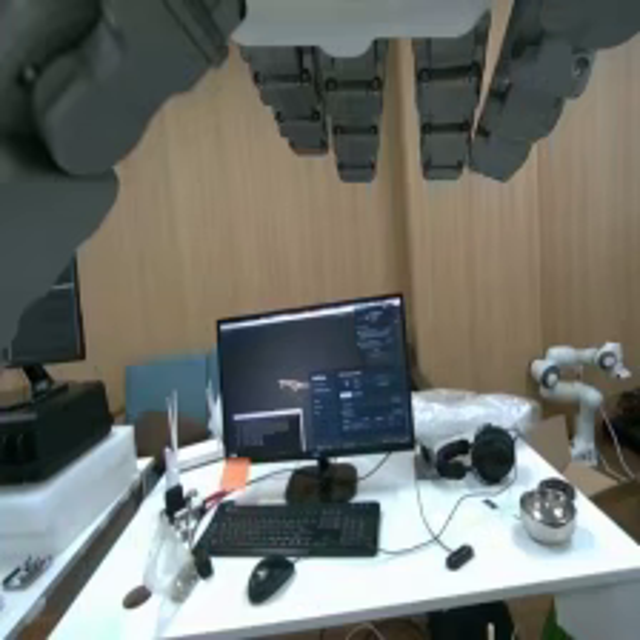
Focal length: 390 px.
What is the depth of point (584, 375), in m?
2.864
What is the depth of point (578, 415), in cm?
255.2
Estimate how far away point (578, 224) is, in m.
2.808
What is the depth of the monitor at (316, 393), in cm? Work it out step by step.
Real span ~ 53.4 cm
Edges: (224, 401), (409, 386)
Span in pixels = sqrt((409 - 224)**2 + (401 - 386)**2) = 186 px
Distance from the camera = focal length * real span / span in pixels = 390 * 53.4 / 186 = 112.0 cm
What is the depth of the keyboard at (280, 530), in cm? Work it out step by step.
Real span ~ 43.8 cm
Edges: (207, 530), (378, 530)
Span in pixels = 378 - 207 = 171 px
Distance from the camera = focal length * real span / span in pixels = 390 * 43.8 / 171 = 99.9 cm
